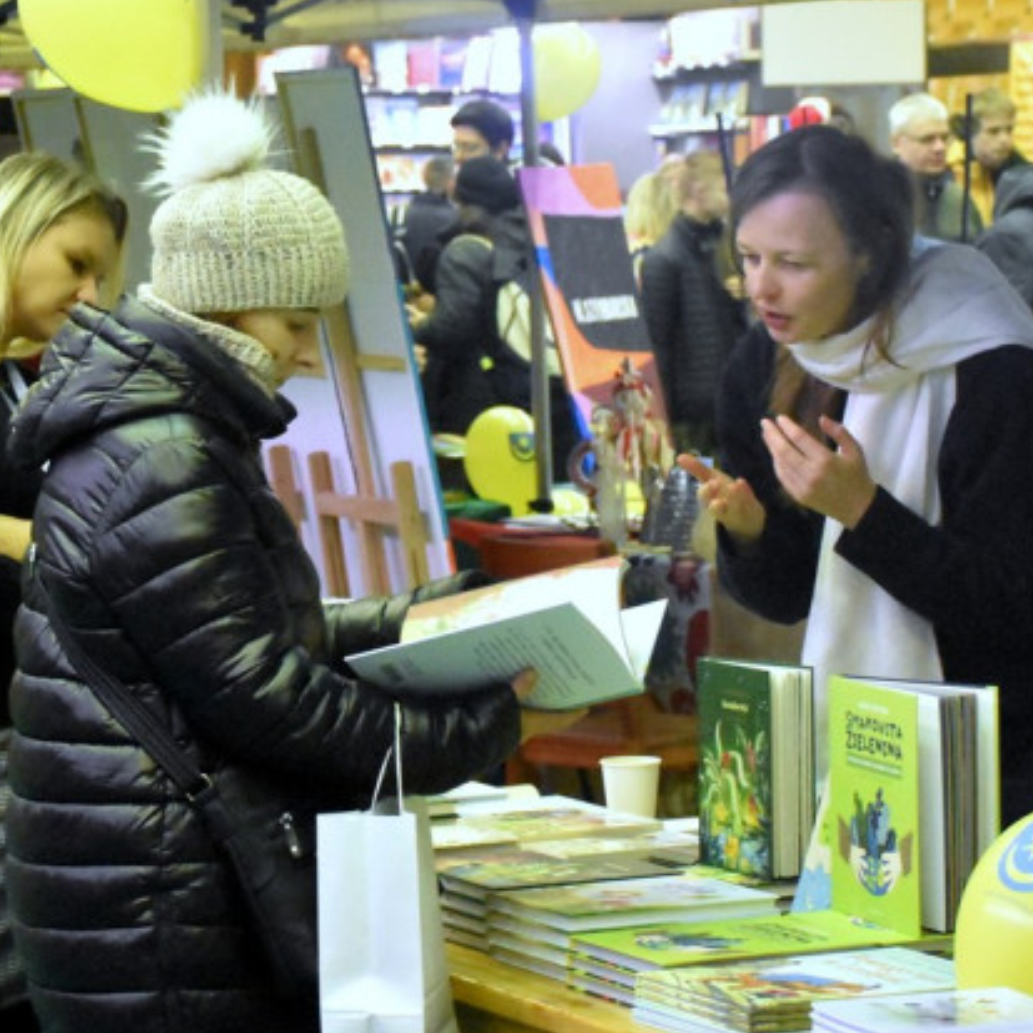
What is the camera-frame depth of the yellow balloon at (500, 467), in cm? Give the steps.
Edges: (512, 407), (513, 516)
True span across the line of sight ≈ 27.9 cm
Span in pixels = √((513 − 512)² + (516 − 407)²) = 109 px
Focal length ≈ 2930 px
Depth = focal length × true span / span in pixels = 2930 × 27.9 / 109 = 750.0 cm
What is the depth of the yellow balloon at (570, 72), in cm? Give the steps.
Edges: (564, 24), (564, 118)
True span across the line of sight ≈ 31.7 cm
Span in pixels = 118 − 24 = 94 px
Depth = focal length × true span / span in pixels = 2930 × 31.7 / 94 = 988.1 cm
